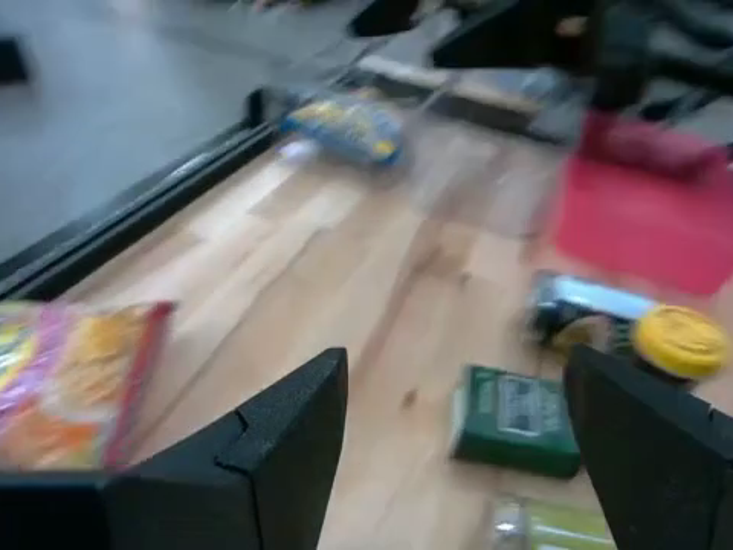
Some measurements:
farther from lens, the point at <206, 109> or the point at <674, 277>: The point at <206, 109>.
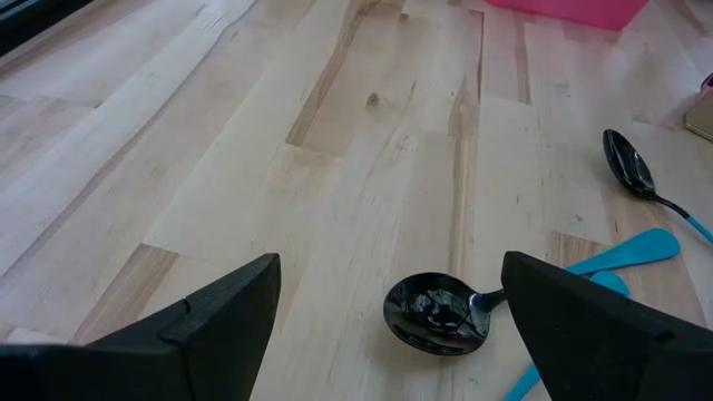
farther from lens, the point at <690, 129> or the point at <498, 331>: The point at <690, 129>.
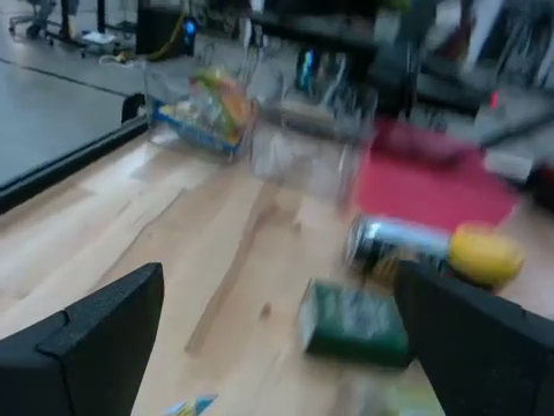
farther from lens, the point at <433, 89> or the point at <257, 222>: The point at <433, 89>.
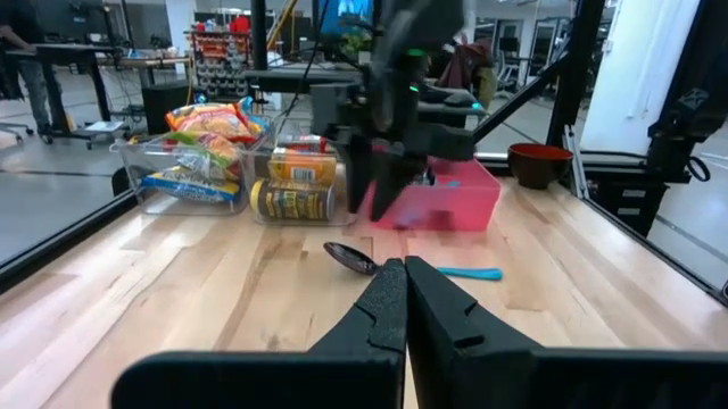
farther from lens, the point at <134, 108> or the point at <193, 109>: The point at <134, 108>.
